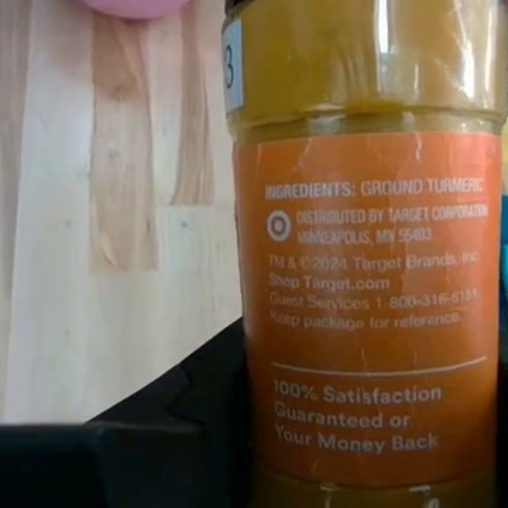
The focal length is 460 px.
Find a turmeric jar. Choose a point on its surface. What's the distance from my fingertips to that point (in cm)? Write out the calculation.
Where the fingertips would meet: pixel (363, 330), depth ≈ 10.9 cm
Turmeric jar: pixel (361, 212), depth ≈ 6.2 cm
Ahead = object depth − fingertip depth = 6.2 − 10.9 = -4.7 cm
Right of the fingertips ≈ -0.5 cm
Down from the fingertips ≈ -2.4 cm
Distance = √(ahead² + right² + down²) = √((-4.7)² + (-0.5)² + (-2.4)²) = 5.3 cm
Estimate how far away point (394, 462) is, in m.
0.065
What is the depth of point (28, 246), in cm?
29.5
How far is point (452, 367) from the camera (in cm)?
6.6
